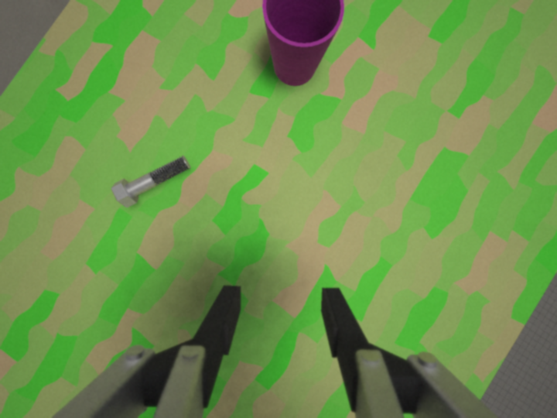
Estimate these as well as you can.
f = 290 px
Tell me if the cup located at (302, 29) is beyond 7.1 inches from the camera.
yes

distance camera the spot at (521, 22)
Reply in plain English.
Its depth is about 13.2 inches.

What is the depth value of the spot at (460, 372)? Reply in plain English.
Estimated at 12.5 inches.

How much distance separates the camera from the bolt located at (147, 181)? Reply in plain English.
Its depth is about 11.7 inches.

